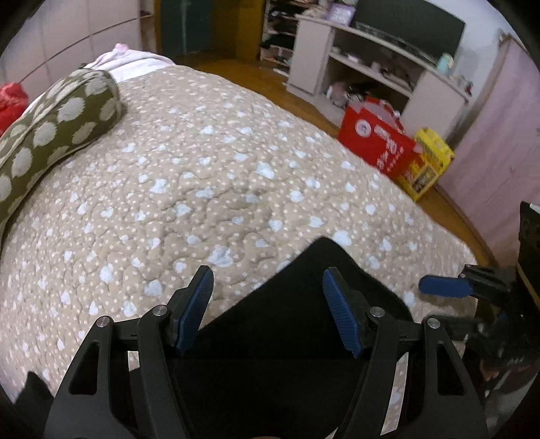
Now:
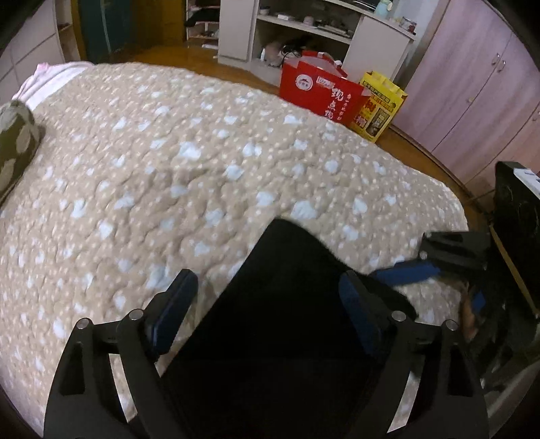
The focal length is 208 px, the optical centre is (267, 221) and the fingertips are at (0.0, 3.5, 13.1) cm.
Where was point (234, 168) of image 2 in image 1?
[297, 193]
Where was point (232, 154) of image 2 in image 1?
[297, 182]
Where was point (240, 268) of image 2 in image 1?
[286, 266]
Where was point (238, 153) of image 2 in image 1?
[302, 182]
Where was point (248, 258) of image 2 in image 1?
[295, 259]
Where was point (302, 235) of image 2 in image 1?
[338, 254]
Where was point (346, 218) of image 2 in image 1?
[373, 251]
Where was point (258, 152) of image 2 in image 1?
[317, 185]
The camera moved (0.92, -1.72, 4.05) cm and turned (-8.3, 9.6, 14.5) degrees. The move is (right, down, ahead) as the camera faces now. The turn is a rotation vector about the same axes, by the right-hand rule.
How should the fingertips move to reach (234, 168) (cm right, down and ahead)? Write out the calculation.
Match in image 1: (297, 193)
Lens distortion: small
With the camera's turn undone = (297, 193) rotated by (8.3, -9.6, -14.5) degrees = (251, 160)
Disparity in x = 251 - 234 = 17 px
Pixels from centre = 251 - 267 = -16 px
Depth = (focal length * move right - pixels from centre * move ahead) / disparity = (208 * 0.92 - (-16) * 4.05) / 17 = (191.36 - (-64.8)) / 17 = 256.16 / 17 = 15.1 cm
Right of the camera ≈ -2.4 cm
Down from the camera ≈ -4.0 cm
From the fingertips = (right, down, depth) - fingertips = (-2.4, -4.0, 15.1) - (0.0, 3.5, 13.1) = (-2.4, -7.5, 2.0) cm
Between the fingers? no
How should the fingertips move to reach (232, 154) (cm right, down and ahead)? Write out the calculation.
Match in image 1: (297, 182)
Lens distortion: too large to triangulate
Estimated depth ≈ 14.9 cm
Right of the camera ≈ -2.6 cm
Down from the camera ≈ -5.0 cm
From the fingertips = (right, down, depth) - fingertips = (-2.6, -5.0, 14.9) - (0.0, 3.5, 13.1) = (-2.6, -8.5, 1.8) cm
Between the fingers? no
